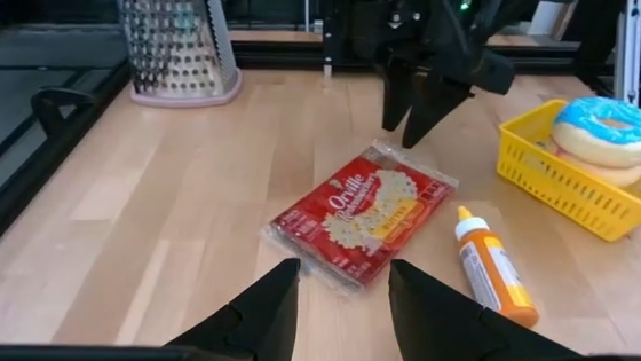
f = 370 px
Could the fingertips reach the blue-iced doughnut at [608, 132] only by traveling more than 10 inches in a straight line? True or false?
True.

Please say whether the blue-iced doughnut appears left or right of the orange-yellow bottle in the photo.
Right.

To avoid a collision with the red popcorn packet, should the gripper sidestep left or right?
Left.

